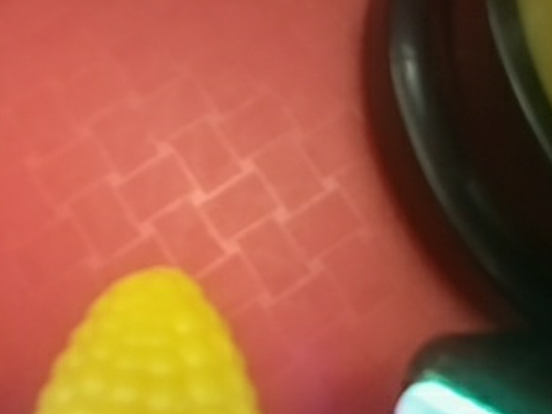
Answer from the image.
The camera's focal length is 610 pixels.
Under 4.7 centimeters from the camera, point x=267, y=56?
No
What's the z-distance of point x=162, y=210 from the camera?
8.3 centimeters
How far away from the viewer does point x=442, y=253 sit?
8.6 centimeters
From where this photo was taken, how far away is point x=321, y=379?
8.2 centimeters
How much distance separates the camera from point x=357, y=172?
8.9 centimeters
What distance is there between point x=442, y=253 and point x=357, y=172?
1.6 centimeters
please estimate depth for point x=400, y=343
8.5 centimeters
